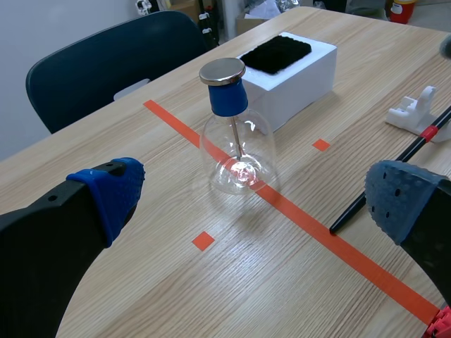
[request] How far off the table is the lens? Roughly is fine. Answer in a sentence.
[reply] The camera is at 11 inches.
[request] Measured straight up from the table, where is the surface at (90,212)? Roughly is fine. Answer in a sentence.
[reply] It's 9 inches up.
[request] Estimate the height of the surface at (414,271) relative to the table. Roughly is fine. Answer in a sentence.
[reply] Its height is 0 inches.
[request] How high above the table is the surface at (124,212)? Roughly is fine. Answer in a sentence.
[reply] Its height is 8 inches.
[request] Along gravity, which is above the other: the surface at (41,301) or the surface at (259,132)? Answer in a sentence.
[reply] The surface at (41,301) is higher.
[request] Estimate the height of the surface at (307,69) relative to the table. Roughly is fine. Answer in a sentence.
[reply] Its height is 3 inches.
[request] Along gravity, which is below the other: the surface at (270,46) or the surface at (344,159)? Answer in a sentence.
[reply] The surface at (344,159) is lower.
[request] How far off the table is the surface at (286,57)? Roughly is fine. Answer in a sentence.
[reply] It's 3 inches up.
